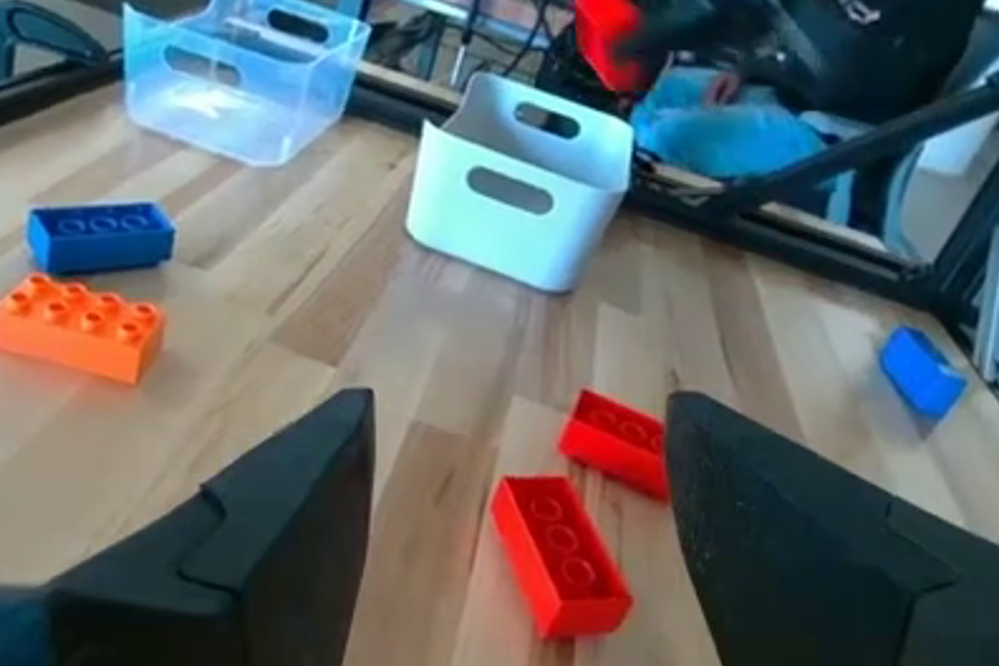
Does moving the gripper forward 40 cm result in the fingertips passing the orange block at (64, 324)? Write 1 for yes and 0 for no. 1
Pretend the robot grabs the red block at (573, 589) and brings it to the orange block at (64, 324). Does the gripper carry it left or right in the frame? left
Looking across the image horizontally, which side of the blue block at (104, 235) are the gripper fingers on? right
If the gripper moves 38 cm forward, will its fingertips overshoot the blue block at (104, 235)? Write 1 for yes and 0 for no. 1
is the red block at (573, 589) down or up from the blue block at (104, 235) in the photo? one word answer down
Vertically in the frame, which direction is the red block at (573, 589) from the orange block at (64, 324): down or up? down
